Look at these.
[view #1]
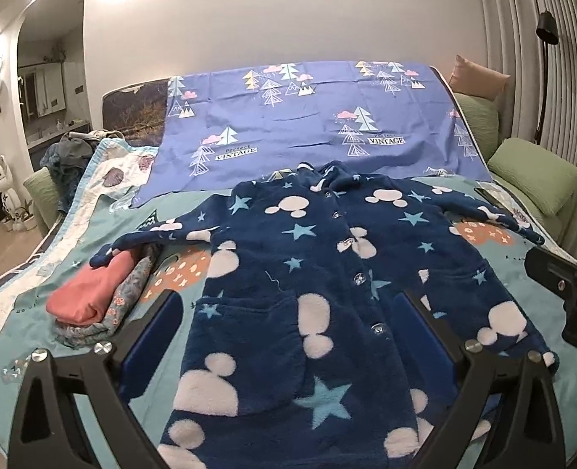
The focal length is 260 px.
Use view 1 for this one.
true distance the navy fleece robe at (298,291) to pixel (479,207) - 470 mm
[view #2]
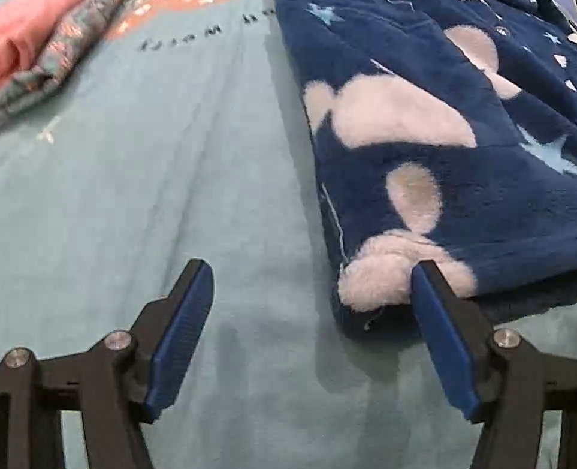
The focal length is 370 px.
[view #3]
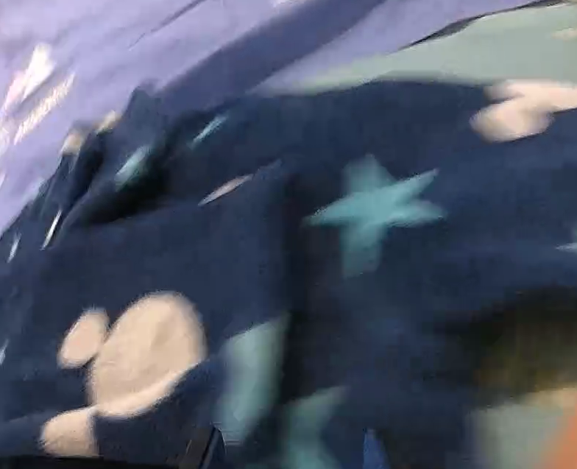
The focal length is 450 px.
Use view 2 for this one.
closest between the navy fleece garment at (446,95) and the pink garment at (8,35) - The navy fleece garment
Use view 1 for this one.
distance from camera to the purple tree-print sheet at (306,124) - 973 mm
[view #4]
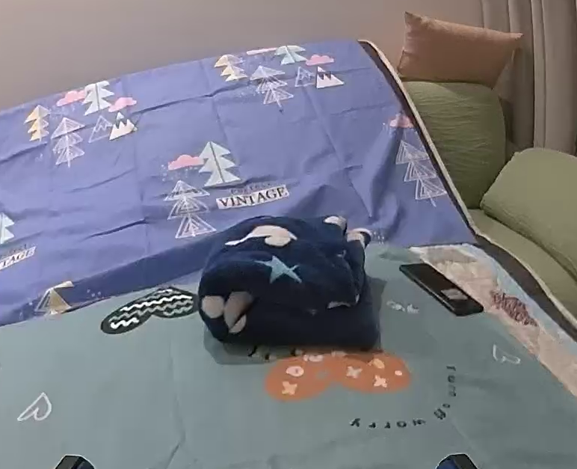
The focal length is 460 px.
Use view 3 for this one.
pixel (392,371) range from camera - 131 mm
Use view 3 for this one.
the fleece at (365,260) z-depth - 161 mm
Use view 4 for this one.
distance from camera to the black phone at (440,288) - 712 mm
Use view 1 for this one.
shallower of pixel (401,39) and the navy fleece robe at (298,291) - The navy fleece robe at (298,291)
